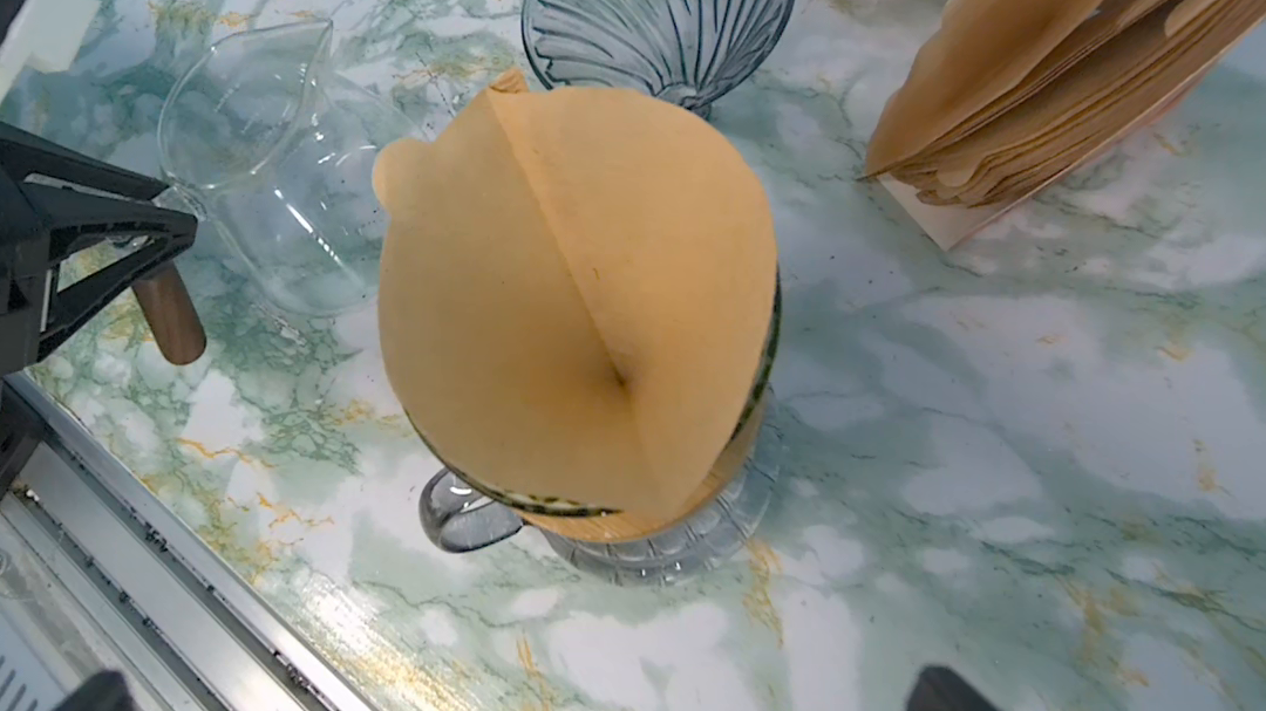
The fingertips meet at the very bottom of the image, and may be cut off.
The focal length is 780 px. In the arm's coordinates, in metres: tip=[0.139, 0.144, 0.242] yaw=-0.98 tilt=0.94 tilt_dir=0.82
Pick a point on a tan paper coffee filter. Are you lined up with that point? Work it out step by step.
Tan paper coffee filter: at (576, 285)
Where the gripper would land, going straight down: (701, 669)
Offset right in the picture ≈ -0.013 m
Offset up in the picture ≈ 0.098 m
Picture right, in the arm's axes = (cos(yaw), sin(yaw)) = (cos(-0.98), sin(-0.98)) = (0.557, -0.830)
Picture up, in the arm's axes = (-sin(yaw), cos(yaw)) = (0.830, 0.557)
Move = offset right × picture right + offset up × picture up = -0.013 × (0.557, -0.830) + 0.098 × (0.830, 0.557) = (0.074, 0.065) m
Target = tip + move = (0.139, 0.144) + (0.074, 0.065) = (0.213, 0.209) m
Distance to move = √(0.074² + 0.065²) = 0.098 m
Lined up (within 0.02 m)? 0.098 ≥ 0.02, so no
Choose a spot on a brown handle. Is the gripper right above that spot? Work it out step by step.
Brown handle: at (169, 314)
Where the gripper would land, going straight down: (701, 669)
Offset right in the picture ≈ -0.215 m
Offset up in the picture ≈ 0.137 m
Picture right, in the arm's axes = (cos(yaw), sin(yaw)) = (cos(-0.98), sin(-0.98)) = (0.557, -0.830)
Picture up, in the arm's axes = (-sin(yaw), cos(yaw)) = (0.830, 0.557)
Move = offset right × picture right + offset up × picture up = -0.215 × (0.557, -0.830) + 0.137 × (0.830, 0.557) = (-0.006, 0.255) m
Target = tip + move = (0.139, 0.144) + (-0.006, 0.255) = (0.133, 0.399) m
Distance to move = √((-0.006)² + 0.255²) = 0.255 m
Lined up (within 0.02 m)? 0.255 ≥ 0.02, so no
